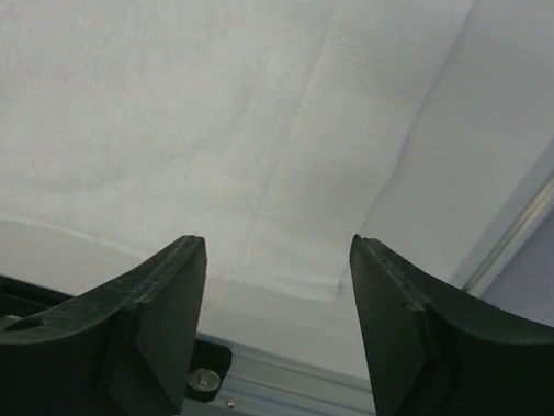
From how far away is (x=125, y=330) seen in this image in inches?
2.99

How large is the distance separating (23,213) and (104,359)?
288 mm

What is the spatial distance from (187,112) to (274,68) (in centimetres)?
6.1

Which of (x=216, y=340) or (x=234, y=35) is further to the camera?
(x=216, y=340)

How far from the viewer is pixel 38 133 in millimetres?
276

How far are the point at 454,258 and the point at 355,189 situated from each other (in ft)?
0.322

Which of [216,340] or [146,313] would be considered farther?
[216,340]

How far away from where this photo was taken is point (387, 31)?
0.237m

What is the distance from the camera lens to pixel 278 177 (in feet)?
0.945

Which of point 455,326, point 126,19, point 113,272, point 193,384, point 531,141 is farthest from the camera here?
point 193,384

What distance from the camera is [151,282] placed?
0.322ft

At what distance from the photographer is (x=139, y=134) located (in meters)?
0.274

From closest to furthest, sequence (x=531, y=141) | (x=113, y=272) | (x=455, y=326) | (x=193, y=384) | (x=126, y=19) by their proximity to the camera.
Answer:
1. (x=455, y=326)
2. (x=126, y=19)
3. (x=531, y=141)
4. (x=113, y=272)
5. (x=193, y=384)

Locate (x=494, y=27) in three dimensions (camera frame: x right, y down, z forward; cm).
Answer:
(12.2, -10.1, 23.5)

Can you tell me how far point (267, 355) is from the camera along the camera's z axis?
0.381 m

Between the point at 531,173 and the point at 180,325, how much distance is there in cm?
26.3

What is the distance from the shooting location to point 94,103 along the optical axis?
26.4 centimetres

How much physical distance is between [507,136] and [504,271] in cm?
12.6

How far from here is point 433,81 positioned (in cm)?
25.2

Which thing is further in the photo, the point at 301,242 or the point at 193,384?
the point at 193,384

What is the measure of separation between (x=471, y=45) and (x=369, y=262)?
7.20 inches

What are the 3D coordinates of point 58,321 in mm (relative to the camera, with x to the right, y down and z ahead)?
(-38, 19, 75)

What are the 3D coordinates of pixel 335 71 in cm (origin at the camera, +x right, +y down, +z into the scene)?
(3.4, -8.0, 25.0)
